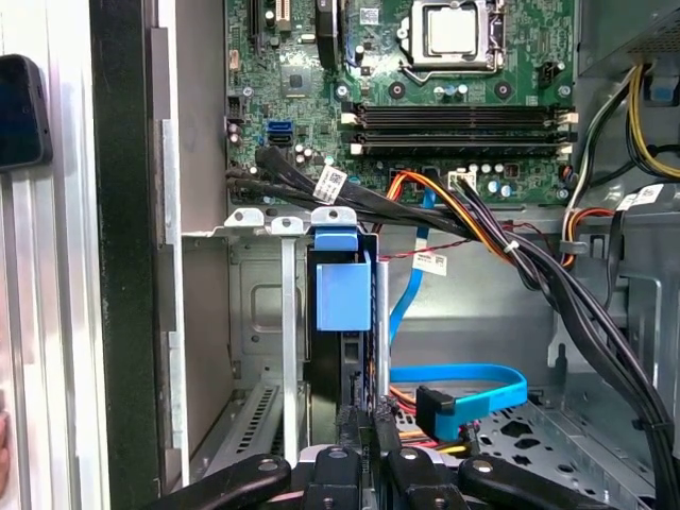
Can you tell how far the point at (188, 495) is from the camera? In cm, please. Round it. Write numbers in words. nine centimetres
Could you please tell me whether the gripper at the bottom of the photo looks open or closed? It looks closed, or nearly so.
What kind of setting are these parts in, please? They are inside the open metal case of a desktop-style computer.
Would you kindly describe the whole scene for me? The photo looks into an opened computer case, with a green circuit board at the top and bundles of black and coloured cables running across the middle and down the right side. A bright blue plastic piece sits near the centre, and flat blue cables lie to the right of it. Black gripper parts reach in from the bottom edge, and part of a dark phone-like object is visible at the far left.
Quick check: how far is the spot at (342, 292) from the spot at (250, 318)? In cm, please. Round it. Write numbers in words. seventeen centimetres
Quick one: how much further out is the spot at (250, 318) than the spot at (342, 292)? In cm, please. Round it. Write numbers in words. sixteen centimetres
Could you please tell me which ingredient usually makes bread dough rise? Yeast.
